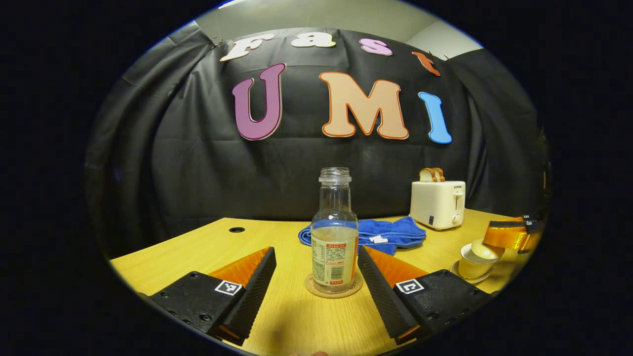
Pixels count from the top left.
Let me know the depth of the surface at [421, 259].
About 8.5 inches.
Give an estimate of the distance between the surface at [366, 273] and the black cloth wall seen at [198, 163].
About 28.9 inches.
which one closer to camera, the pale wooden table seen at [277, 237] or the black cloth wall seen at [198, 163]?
The pale wooden table.
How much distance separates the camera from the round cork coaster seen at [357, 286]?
About 6.7 inches.
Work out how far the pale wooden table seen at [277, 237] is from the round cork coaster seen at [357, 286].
About 11.0 inches.
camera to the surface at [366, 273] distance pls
About 4.4 inches.
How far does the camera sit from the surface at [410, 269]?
About 3.4 inches.
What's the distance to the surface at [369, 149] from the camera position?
About 21.0 inches.
